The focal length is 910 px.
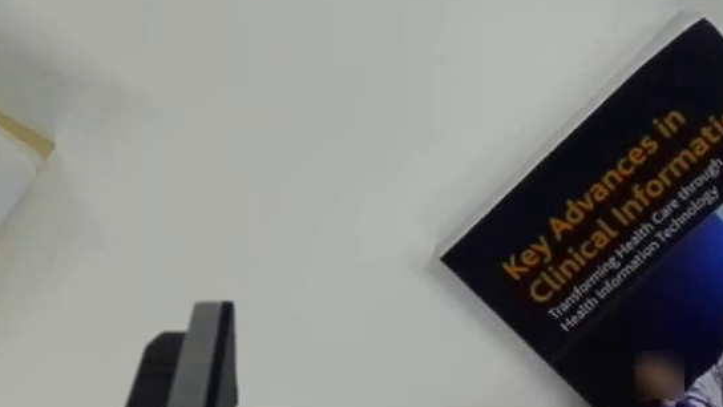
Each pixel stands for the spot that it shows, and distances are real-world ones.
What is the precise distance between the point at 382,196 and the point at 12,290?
173 mm

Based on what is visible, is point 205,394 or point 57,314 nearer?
point 205,394

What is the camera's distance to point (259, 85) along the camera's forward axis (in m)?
0.398

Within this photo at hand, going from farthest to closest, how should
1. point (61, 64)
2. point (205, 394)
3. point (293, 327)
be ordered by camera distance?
1. point (293, 327)
2. point (61, 64)
3. point (205, 394)

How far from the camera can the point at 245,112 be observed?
39.9 centimetres

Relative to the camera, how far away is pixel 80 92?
390 mm

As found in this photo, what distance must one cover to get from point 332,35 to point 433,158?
71 millimetres

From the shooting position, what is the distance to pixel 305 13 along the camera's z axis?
1.293 feet

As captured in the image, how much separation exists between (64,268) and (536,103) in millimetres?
225

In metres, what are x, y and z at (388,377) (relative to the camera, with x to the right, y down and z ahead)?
(0.012, 0.082, 0.431)

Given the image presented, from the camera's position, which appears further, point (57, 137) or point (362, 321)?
point (362, 321)

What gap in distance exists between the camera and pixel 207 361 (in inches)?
5.22

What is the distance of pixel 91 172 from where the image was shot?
397mm

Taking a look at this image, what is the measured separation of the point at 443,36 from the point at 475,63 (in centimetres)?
1.9

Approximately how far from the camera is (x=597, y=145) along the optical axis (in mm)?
408

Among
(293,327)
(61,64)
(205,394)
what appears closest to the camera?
(205,394)

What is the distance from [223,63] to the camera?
1.293 ft

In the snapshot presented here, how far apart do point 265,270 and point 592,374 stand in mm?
161

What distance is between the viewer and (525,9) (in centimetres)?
40.5

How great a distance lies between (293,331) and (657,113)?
0.189 m

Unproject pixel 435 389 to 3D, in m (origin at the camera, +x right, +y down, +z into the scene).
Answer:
(0.034, 0.088, 0.435)

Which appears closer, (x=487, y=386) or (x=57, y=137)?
(x=57, y=137)

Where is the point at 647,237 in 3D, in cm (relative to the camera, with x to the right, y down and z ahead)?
(12.8, 1.6, 42.0)
